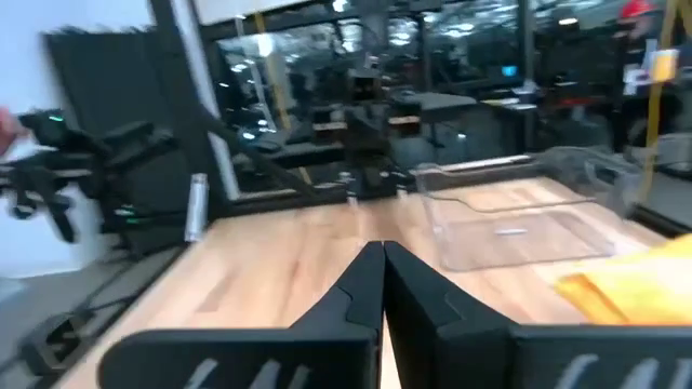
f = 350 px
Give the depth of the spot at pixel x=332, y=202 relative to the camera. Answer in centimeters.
Approx. 76.6 cm
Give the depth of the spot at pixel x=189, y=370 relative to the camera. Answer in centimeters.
Approx. 3.6 cm
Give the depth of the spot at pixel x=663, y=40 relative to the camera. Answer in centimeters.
Approx. 234.4 cm
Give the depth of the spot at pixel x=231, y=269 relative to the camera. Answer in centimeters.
Approx. 54.3 cm
